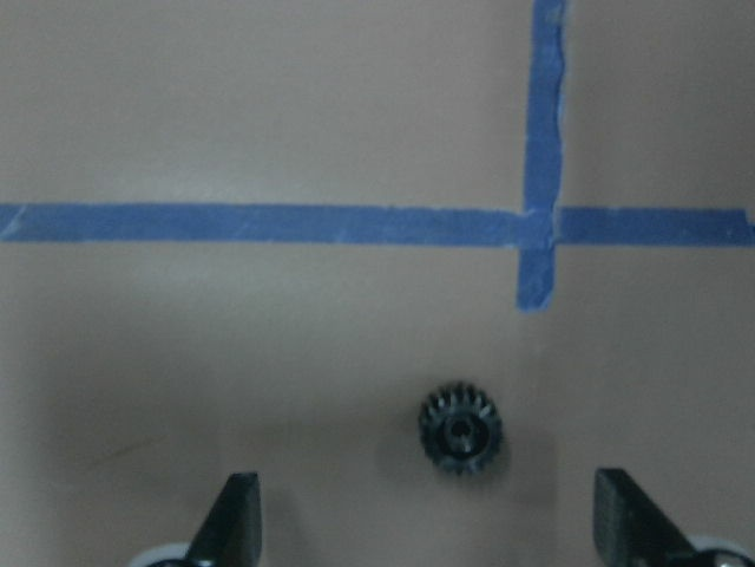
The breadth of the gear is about 0.9 inches.
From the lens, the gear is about 5.8 inches away.
